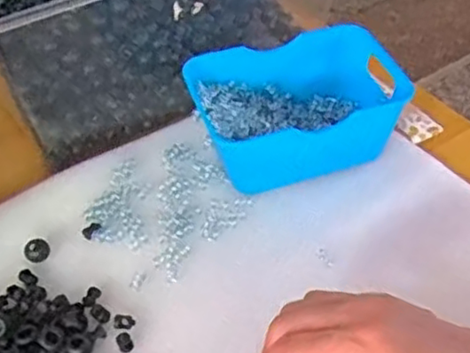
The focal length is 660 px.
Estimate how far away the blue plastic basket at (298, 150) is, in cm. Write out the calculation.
Opposite edges: (208, 132), (409, 78)
Physical size ≈ 15.8 cm
Apparent size = √((409 - 208)² + (132 - 78)²) = 208 px
Depth = focal length × physical size / apparent size = 660 × 15.8 / 208 = 50.1 cm
